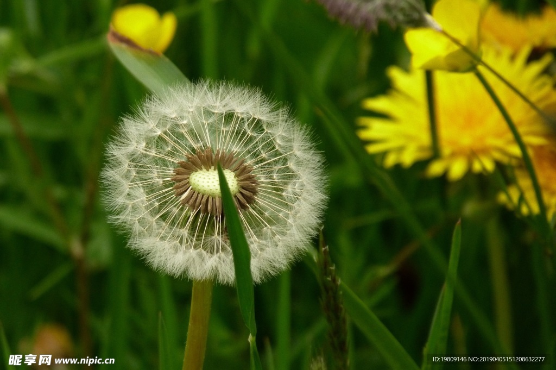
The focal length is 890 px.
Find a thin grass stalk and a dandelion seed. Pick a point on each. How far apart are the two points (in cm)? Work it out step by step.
Thin grass stalk: pixel (522, 149), depth ~ 19.1 cm
Dandelion seed: pixel (190, 187), depth ~ 17.3 cm
Gap across the image ~ 6.9 cm
Depth gap = 19.1 - 17.3 = 1.8 cm
Straight-line distance = sqrt(gap across the image**2 + depth gap**2) = sqrt(6.9**2 + 1.8**2) = 7.1 cm
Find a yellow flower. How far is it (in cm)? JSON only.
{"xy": [145, 26], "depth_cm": 22.5}
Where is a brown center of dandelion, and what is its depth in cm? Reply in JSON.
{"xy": [207, 181], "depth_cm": 17.2}
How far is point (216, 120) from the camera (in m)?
0.197
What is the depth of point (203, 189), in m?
0.171
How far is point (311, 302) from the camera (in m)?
0.302
